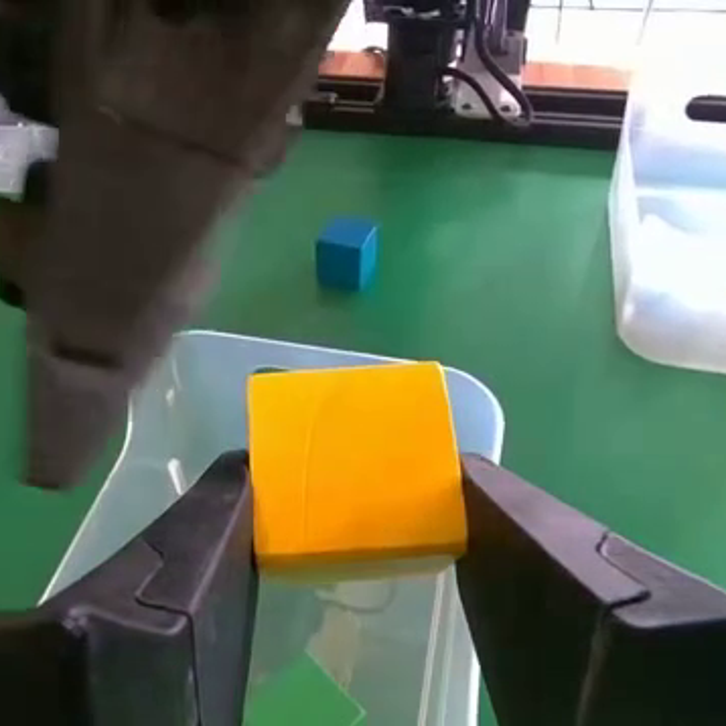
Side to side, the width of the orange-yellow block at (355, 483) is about 31 mm.
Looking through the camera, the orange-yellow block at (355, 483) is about 94 mm away.
